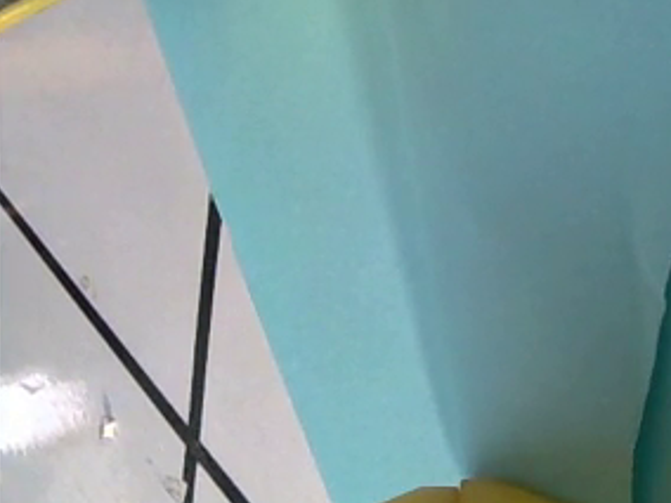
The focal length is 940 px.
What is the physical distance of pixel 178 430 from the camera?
0.522 feet

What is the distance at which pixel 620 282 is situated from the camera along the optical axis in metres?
0.078

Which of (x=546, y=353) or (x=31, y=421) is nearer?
(x=546, y=353)

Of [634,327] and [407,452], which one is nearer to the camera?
[634,327]

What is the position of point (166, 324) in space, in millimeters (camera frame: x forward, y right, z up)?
(156, -27, -12)

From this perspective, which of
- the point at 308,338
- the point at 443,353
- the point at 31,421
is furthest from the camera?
the point at 31,421

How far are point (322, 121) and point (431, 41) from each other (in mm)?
22

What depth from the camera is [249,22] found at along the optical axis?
11.9cm

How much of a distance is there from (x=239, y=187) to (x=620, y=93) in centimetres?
6.5

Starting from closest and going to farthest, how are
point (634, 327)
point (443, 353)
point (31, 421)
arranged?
point (634, 327) < point (443, 353) < point (31, 421)

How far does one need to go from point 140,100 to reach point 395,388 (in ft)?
0.230

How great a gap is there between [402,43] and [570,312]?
1.31 inches

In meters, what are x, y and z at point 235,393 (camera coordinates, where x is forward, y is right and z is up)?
(0.141, -0.014, -0.021)

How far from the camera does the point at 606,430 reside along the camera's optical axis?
0.270 ft

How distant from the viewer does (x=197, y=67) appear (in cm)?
13.2

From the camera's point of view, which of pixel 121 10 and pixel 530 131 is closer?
pixel 530 131

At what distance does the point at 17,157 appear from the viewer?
0.673 ft

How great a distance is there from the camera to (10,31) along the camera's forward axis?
19.7 centimetres

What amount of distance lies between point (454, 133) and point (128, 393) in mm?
102

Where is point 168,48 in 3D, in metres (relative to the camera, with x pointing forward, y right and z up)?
(0.138, -0.024, 0.030)

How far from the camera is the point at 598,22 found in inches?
2.95

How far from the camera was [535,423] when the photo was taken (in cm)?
9.0
